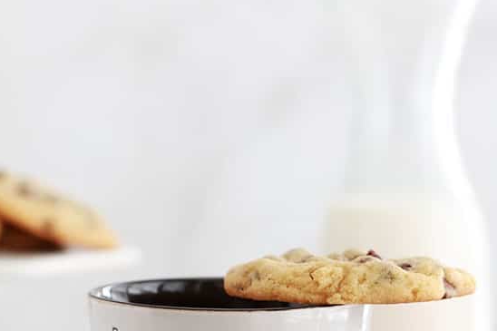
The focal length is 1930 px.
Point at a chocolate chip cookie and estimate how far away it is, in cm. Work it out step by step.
Location: (346, 278)
Edges: (226, 277), (474, 282)
Size in pixels = √((474 − 226)² + (282 − 277)²) = 248 px
Actual size ≈ 7.1 cm
Depth = focal length × actual size / size in pixels = 1930 × 7.1 / 248 = 55.3 cm
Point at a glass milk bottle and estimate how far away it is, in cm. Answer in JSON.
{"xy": [414, 169], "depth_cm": 92.0}
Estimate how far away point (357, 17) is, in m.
0.925
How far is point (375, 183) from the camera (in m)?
0.928
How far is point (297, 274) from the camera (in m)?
0.560
